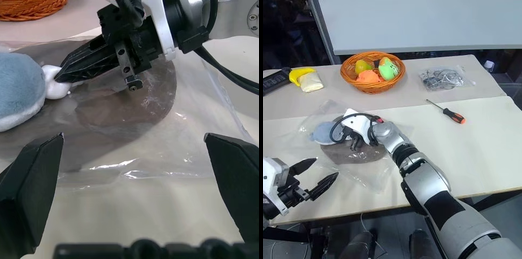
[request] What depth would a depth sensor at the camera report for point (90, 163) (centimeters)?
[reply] approx. 19.7 cm
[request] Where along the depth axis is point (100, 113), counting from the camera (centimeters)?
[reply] approx. 21.9 cm
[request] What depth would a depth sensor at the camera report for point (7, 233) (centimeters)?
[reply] approx. 5.8 cm
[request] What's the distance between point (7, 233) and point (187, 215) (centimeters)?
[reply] approx. 14.9 cm
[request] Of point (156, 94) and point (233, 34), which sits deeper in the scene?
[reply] point (156, 94)
